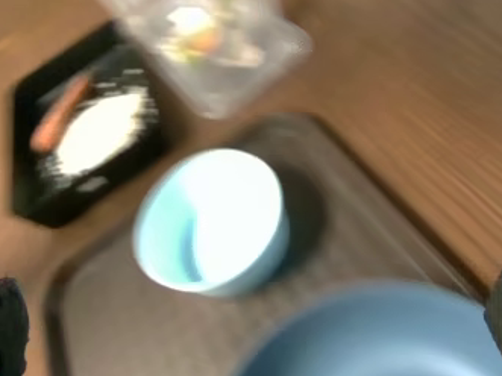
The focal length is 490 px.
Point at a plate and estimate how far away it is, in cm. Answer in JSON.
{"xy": [384, 354], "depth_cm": 29.0}
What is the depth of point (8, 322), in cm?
9.0
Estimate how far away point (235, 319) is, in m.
0.37
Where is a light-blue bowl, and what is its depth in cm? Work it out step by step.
Location: (213, 220)
Edge pixels: (203, 295), (222, 149)
Apparent span = sqrt((222 - 203)^2 + (295 - 149)^2) = 147 px
True span ≈ 11.7 cm
Depth = focal length * true span / apparent span = 490 * 11.7 / 147 = 39.0 cm
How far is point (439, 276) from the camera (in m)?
0.32
